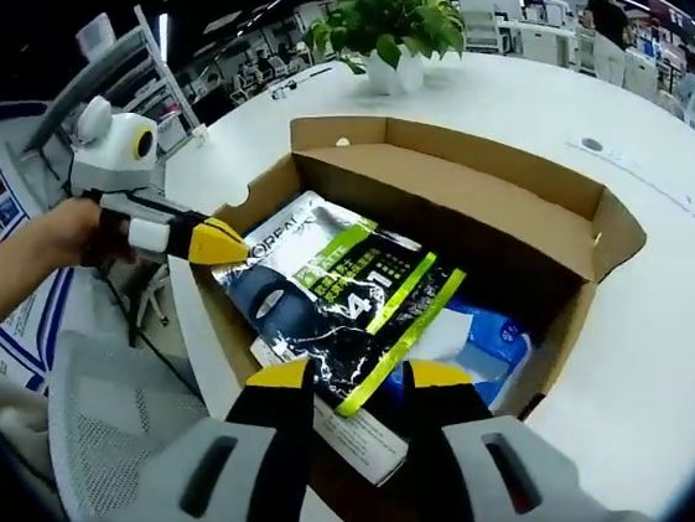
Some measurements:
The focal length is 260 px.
The depth at the point at (x=435, y=337) is 13 cm.
The distance from the point at (x=380, y=432) to the point at (x=185, y=140) is 224 cm.
The distance between the lens and the point at (x=411, y=282) is 16 cm.
The point at (x=380, y=432) sits 11 cm from the camera.
The point at (x=321, y=349) appears at a camera distance of 14 cm.
The distance between the camera and the point at (x=216, y=207) comes out to 46 cm.
The depth of the point at (x=185, y=140) is 161 cm.
The point at (x=426, y=376) is at a depth of 9 cm.
